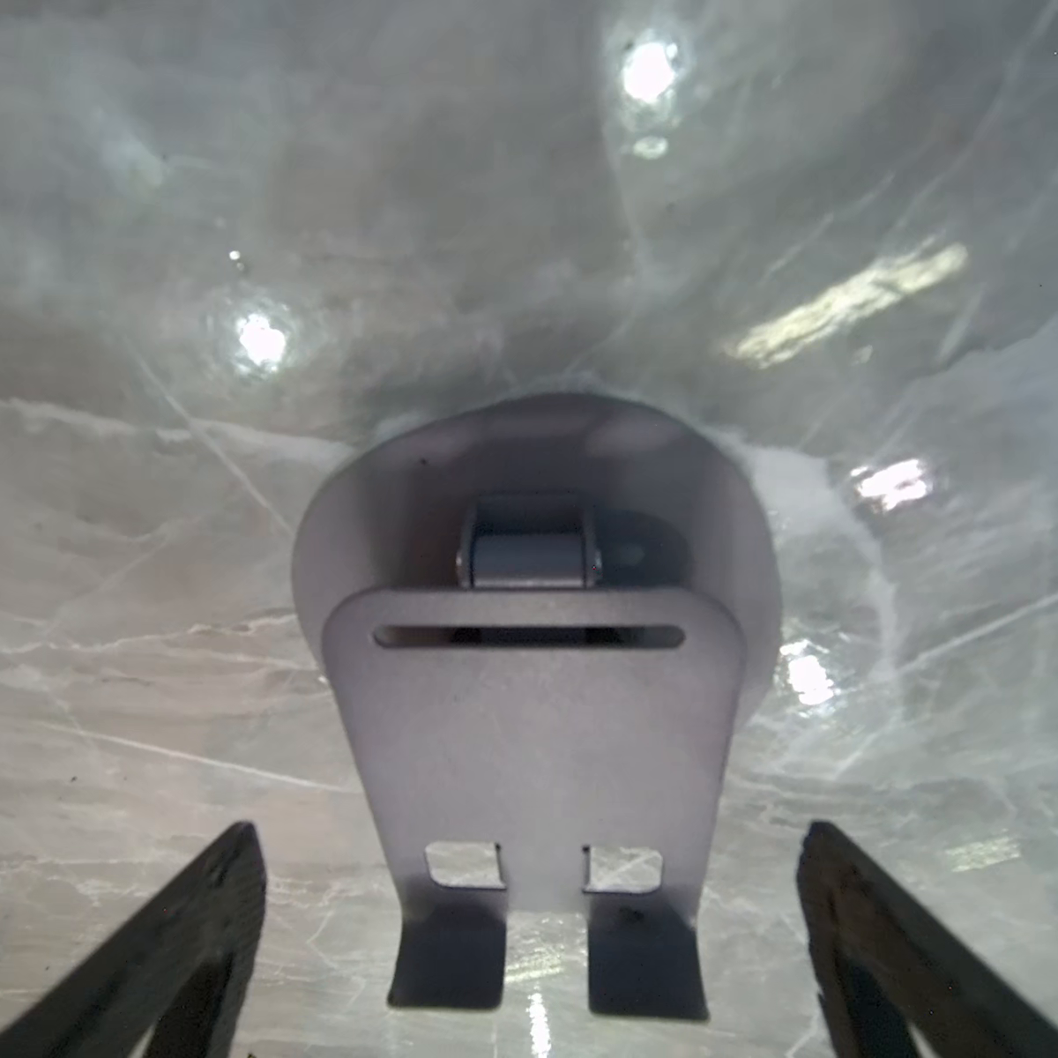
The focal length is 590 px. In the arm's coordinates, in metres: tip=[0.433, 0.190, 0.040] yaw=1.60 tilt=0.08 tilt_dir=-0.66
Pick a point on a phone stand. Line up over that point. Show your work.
Phone stand: at (530, 733)
Spot straight below the gripper: (538, 803)
Offset right in the image: about -0.002 m
Offset up in the image: about 0.016 m
Image right, in the arm's axes = (cos(yaw), sin(yaw)) = (cos(1.60), sin(1.60)) = (-0.029, 1.000)
Image up, in the arm's axes = (-sin(yaw), cos(yaw)) = (-1.000, -0.029)
Move = offset right * image right + offset up * image up = -0.002 * (-0.029, 1.000) + 0.016 * (-1.000, -0.029) = (-0.016, -0.002) m
New position = tip + move = (0.433, 0.190) + (-0.016, -0.002) = (0.417, 0.188) m
Length of the move = sqrt((-0.016)^2 + (-0.002)^2) = 0.016 m
Already lined up (within 0.02 m)? 0.016 < 0.02, so yes
